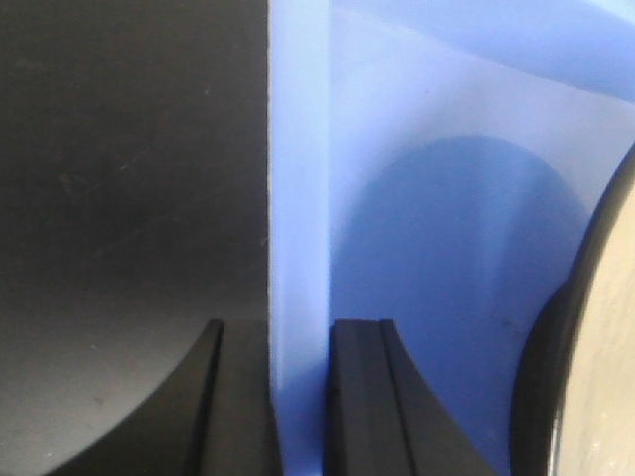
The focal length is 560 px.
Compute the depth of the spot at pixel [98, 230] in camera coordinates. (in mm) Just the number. 309
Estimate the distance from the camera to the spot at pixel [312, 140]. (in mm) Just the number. 98
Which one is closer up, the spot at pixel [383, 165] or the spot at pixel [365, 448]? spot at pixel [365, 448]
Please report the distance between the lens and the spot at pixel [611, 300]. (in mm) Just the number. 156
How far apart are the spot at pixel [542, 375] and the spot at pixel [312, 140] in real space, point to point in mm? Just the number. 84
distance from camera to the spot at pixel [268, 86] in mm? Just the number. 360
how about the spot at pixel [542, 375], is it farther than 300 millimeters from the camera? no
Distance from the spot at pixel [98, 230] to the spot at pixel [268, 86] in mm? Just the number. 139
